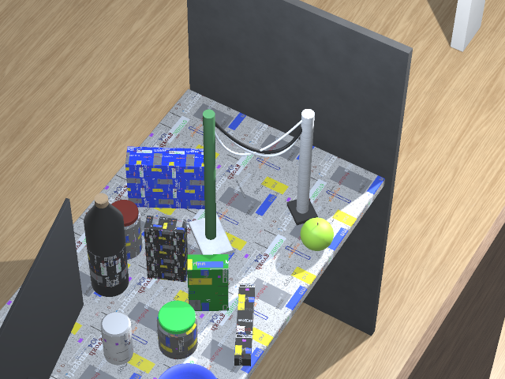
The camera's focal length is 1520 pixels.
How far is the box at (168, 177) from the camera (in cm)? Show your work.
Physical size ~ 18.3 cm
Endpoints: (126, 176), (204, 179)
Size in the image = sqrt((204 - 126)**2 + (179 - 176)**2) = 78 px
Distance from the camera = focal length * physical size / size in the image = 1520 * 18.3 / 78 = 356.6 cm
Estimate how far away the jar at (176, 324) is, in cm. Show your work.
Physical size ~ 13.3 cm
Endpoints: (176, 301), (178, 358)
Size in the image = sqrt((178 - 176)**2 + (358 - 301)**2) = 57 px
Distance from the camera = focal length * physical size / size in the image = 1520 * 13.3 / 57 = 354.7 cm
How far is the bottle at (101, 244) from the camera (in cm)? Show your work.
Physical size ~ 8.6 cm
Endpoints: (86, 246), (125, 243)
Size in the image = sqrt((125 - 86)**2 + (246 - 243)**2) = 39 px
Distance from the camera = focal length * physical size / size in the image = 1520 * 8.6 / 39 = 335.2 cm
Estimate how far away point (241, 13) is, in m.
3.630
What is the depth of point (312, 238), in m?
3.544
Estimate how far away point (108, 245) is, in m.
3.352
